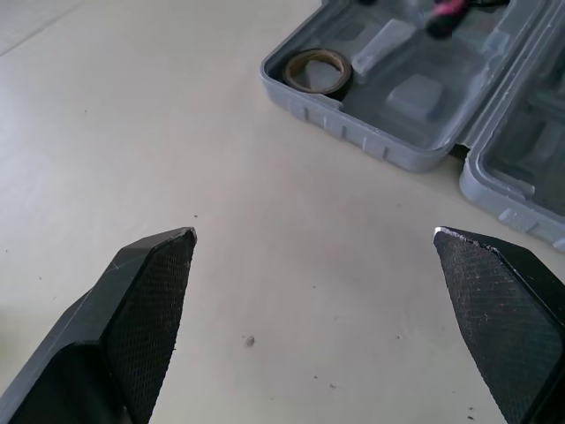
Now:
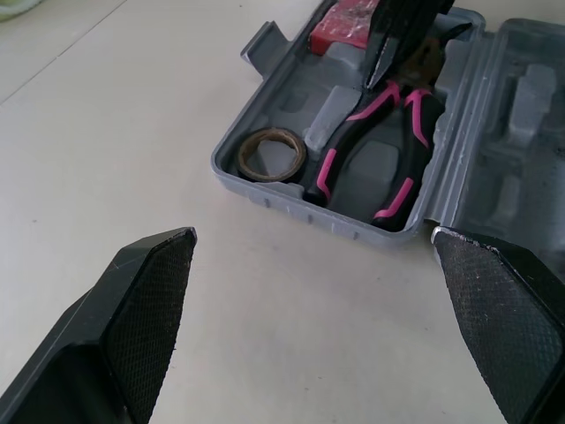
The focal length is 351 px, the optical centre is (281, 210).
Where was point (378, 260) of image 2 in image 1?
[403, 179]
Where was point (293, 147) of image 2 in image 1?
[339, 69]
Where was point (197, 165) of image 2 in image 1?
[246, 76]
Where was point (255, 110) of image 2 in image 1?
[309, 32]
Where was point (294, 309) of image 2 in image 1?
[315, 208]
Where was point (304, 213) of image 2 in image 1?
[339, 124]
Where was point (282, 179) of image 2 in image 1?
[324, 93]
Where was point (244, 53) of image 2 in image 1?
out of view
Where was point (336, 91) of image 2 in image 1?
[392, 23]
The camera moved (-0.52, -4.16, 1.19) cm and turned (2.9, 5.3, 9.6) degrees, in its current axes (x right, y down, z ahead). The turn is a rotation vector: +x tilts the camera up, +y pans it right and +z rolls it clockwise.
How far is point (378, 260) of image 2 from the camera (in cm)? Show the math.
Same point in image 1: (403, 179)
Lens distortion: small
Without the rotation = (403, 179) rotated by (-2.9, -5.3, -9.6) degrees = (362, 181)
Parallax in y = 181 - 260 = -79 px
Pixels from centre = 181 - 210 = -29 px
Depth = (focal length * move down - pixels from centre * move ahead) / parallax = (351 * (-4.16) - (-29) * 1.19) / (-79) = (-1460.16 - (-34.51)) / (-79) = -1425.65 / (-79) = 18.0 cm
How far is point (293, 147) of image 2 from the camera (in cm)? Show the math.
Same point in image 1: (339, 69)
Lens distortion: small
Without the rotation = (339, 69) rotated by (-2.9, -5.3, -9.6) degrees = (283, 85)
Parallax in y = 85 - 147 = -62 px
Pixels from centre = 85 - 210 = -125 px
Depth = (focal length * move down - pixels from centre * move ahead) / parallax = (351 * (-4.16) - (-125) * 1.19) / (-62) = (-1460.16 - (-148.75)) / (-62) = -1311.41 / (-62) = 21.2 cm
